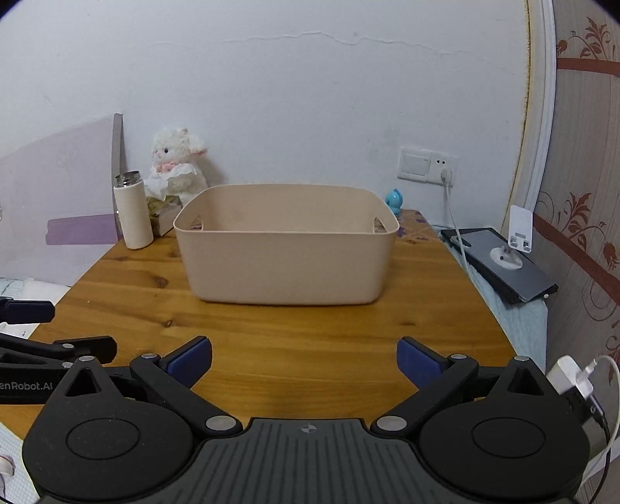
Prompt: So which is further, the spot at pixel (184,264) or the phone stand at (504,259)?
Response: the phone stand at (504,259)

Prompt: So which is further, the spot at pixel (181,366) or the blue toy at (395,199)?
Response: the blue toy at (395,199)

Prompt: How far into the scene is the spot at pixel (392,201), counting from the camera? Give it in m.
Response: It's 0.68 m away.

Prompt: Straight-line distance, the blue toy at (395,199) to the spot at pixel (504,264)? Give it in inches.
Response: About 13 in.

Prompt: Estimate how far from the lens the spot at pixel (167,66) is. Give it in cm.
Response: Close to 54 cm.

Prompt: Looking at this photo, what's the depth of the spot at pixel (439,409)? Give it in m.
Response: The depth is 0.06 m.

